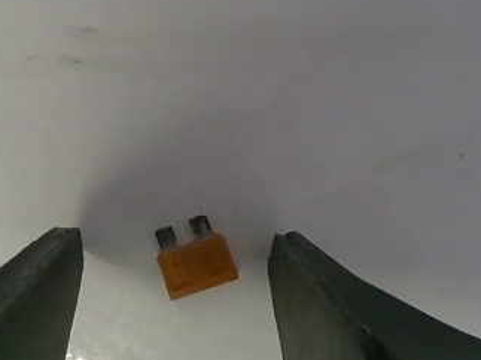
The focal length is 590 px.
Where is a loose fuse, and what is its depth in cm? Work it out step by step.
Location: (198, 265)
Edges: (160, 267), (227, 244)
Span in the image = sqrt((227 - 160)**2 + (267 - 244)**2) = 71 px
Actual span ~ 1.9 cm
Distance = focal length * actual span / span in the image = 590 * 1.9 / 71 = 15.8 cm
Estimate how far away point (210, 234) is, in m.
0.151
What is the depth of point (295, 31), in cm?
13.8
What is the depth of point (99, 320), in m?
0.158
